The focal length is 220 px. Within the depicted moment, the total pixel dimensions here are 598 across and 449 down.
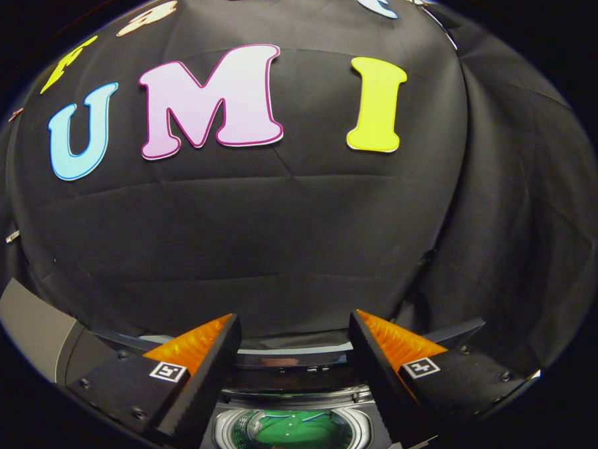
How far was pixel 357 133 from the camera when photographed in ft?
1.535

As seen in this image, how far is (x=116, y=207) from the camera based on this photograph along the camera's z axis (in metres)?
0.448

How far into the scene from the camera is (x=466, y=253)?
0.550m

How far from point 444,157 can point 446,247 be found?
1.130ft

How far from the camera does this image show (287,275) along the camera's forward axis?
24.45 inches

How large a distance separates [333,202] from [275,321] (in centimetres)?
52.4

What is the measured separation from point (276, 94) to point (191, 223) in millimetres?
415

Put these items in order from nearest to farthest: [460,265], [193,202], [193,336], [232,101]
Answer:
1. [193,336]
2. [232,101]
3. [193,202]
4. [460,265]

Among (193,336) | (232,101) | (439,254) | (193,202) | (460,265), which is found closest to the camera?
(193,336)

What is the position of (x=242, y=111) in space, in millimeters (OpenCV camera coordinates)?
(-123, -288, 409)

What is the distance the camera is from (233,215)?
0.521m

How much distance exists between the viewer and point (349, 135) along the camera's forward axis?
468 mm

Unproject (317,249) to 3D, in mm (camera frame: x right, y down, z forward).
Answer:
(52, 77, 596)

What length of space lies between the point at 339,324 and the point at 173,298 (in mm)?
642

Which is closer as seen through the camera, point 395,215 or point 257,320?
point 395,215

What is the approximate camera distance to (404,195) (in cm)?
56.3

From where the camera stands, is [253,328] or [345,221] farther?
[253,328]

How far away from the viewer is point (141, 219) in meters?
0.482

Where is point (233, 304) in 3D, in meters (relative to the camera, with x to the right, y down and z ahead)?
(-0.215, 0.302, 0.649)

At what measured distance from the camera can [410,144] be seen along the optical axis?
1.613ft

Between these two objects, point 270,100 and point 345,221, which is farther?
point 345,221

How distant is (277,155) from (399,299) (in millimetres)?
771

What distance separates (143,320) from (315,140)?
0.979 metres
